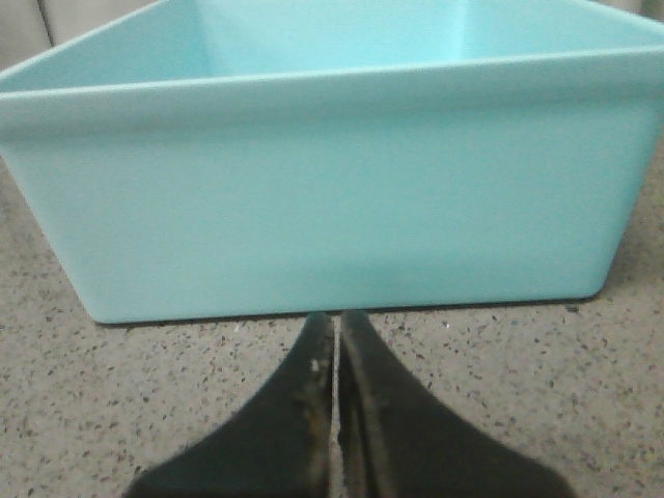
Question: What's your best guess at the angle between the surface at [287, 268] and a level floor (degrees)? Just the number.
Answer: 86

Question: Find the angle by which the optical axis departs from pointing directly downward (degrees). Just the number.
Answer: 56

